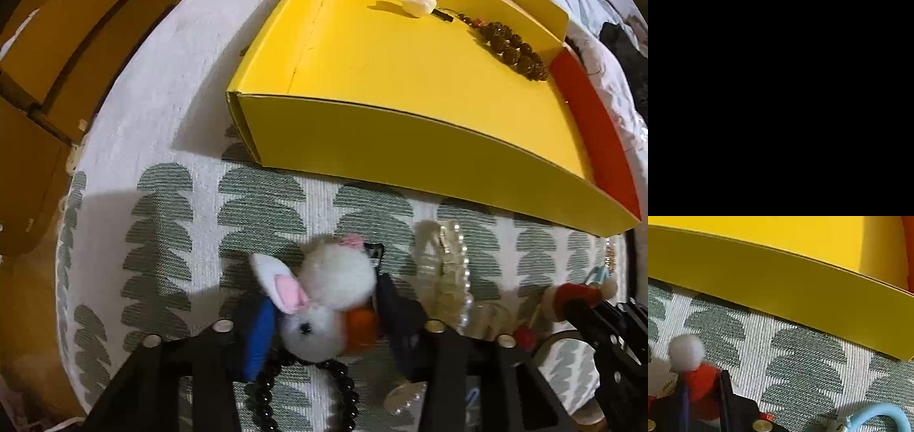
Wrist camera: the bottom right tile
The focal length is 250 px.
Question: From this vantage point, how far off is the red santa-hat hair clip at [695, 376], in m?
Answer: 0.107 meters from the camera.

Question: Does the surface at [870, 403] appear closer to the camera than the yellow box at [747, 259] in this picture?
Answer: no

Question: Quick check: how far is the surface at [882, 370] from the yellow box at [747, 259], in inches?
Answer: I get 4.2 inches.

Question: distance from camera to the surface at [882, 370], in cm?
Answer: Roughly 15.0 centimeters.

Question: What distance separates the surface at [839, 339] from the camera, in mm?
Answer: Roughly 156 millimeters.

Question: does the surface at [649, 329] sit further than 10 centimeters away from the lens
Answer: yes

